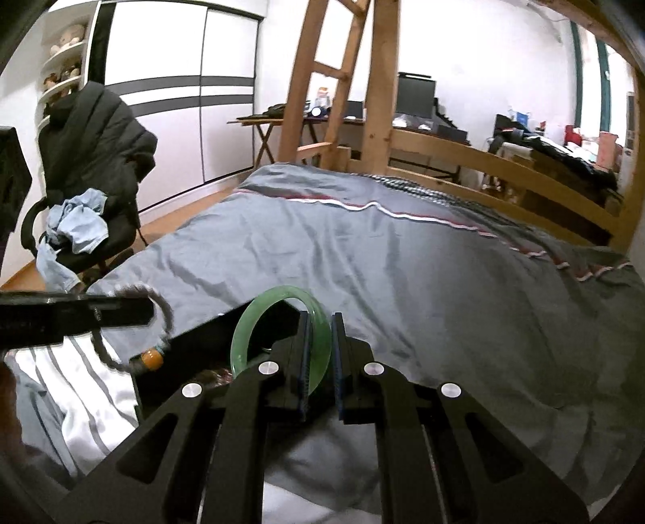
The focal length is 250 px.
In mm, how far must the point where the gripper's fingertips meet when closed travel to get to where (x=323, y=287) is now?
207

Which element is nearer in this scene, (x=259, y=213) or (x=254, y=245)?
(x=254, y=245)

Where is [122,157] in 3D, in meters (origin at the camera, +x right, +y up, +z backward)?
(-0.927, 0.480, -0.801)

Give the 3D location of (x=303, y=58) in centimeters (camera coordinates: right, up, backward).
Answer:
(-4.8, 50.9, -47.3)

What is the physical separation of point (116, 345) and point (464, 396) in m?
0.344

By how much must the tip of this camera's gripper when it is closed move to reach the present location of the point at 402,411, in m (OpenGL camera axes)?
(0.021, -0.006, 0.071)

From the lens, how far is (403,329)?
273 mm

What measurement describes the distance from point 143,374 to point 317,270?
26.7 centimetres

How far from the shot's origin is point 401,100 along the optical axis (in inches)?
60.17

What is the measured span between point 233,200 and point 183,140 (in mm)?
1745

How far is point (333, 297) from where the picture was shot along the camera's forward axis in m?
0.319

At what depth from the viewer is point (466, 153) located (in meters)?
0.666

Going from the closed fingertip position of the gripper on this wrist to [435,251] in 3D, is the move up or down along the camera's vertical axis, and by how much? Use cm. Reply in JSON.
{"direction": "up", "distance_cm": 5.3}

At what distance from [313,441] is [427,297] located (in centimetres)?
24.0

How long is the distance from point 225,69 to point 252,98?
1.722 feet

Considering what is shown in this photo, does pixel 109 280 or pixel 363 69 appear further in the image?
pixel 363 69

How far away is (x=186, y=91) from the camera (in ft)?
4.868

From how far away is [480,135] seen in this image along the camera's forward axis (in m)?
1.444

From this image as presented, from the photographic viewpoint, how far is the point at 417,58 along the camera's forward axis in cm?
138.9

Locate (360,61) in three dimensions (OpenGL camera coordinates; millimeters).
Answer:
(327, 1686, -1595)

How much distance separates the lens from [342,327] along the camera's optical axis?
0.358ft

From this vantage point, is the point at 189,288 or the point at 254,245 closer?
the point at 189,288

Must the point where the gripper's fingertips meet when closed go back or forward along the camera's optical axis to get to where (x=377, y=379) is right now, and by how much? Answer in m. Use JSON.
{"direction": "back", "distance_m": 0.057}

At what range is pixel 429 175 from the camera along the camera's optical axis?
1814 millimetres

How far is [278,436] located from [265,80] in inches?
112.84

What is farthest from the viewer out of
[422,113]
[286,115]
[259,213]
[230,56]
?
[230,56]

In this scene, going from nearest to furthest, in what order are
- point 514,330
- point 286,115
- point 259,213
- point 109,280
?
point 514,330 < point 109,280 < point 259,213 < point 286,115
